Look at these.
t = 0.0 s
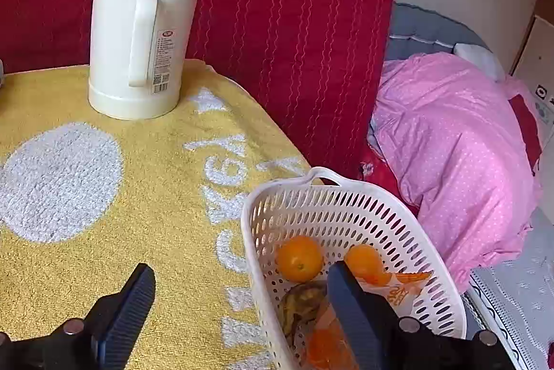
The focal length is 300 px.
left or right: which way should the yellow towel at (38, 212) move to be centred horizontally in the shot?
right

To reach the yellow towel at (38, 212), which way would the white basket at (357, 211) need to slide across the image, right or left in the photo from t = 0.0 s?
left

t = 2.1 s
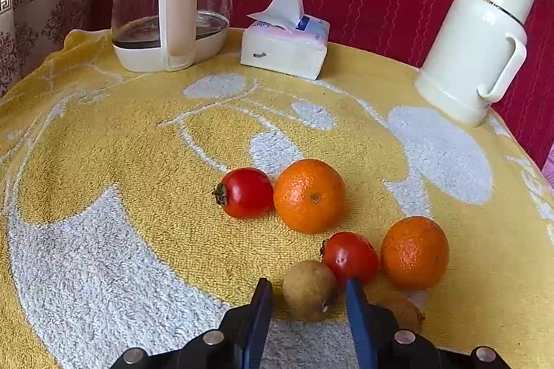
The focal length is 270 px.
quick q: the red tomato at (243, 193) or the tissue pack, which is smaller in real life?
red tomato

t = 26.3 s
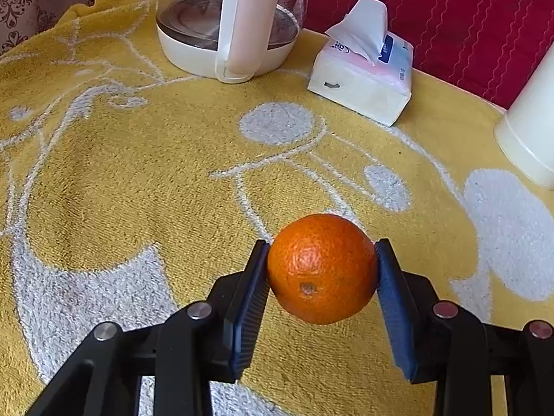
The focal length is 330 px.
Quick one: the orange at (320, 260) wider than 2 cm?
yes

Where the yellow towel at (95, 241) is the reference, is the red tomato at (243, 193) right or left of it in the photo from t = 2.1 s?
right

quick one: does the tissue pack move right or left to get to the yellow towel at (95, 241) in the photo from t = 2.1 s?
left

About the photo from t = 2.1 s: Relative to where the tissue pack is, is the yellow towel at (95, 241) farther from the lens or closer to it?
closer

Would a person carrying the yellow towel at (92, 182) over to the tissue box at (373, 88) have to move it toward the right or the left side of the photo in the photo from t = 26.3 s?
right

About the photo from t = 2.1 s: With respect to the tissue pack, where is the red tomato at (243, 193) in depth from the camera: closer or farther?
closer

